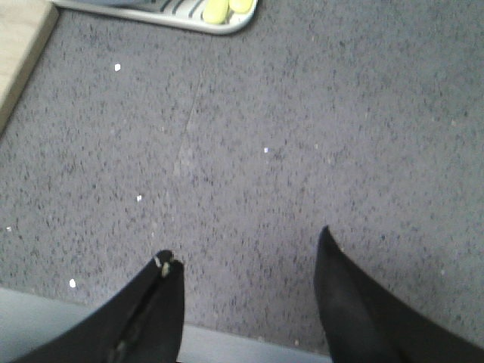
**Question:** Is the cutting board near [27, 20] inside 90 cm of the manipulator's finger tips? (yes/no)
**Answer:** yes

